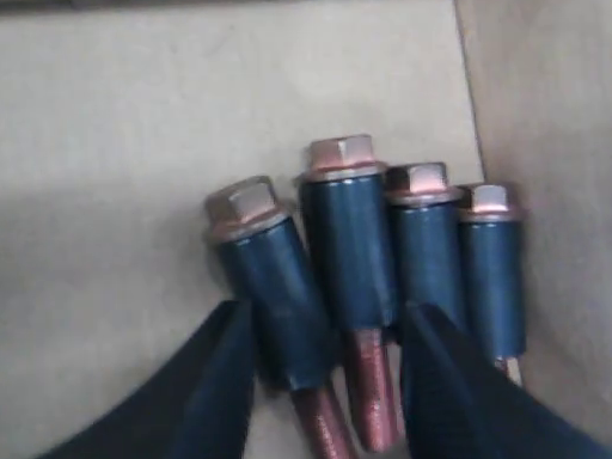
<question>From where this photo was taken, how far away is point (x=456, y=377)?
A: 87 mm
B: 175 mm
C: 351 mm
D: 704 mm</question>
<answer>A</answer>
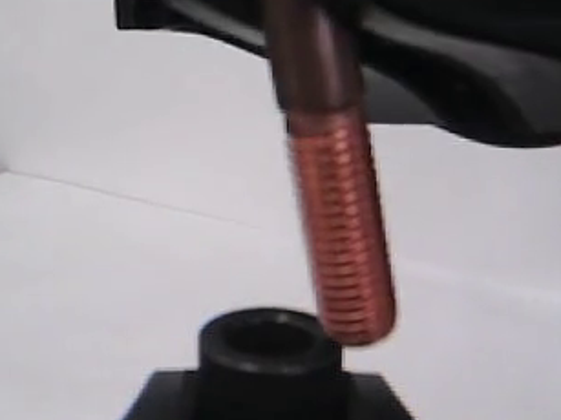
<question>From where this photo was taken, how far away is point (x=439, y=33)?
A: 120 mm
B: 555 mm
C: 258 mm</question>
<answer>A</answer>
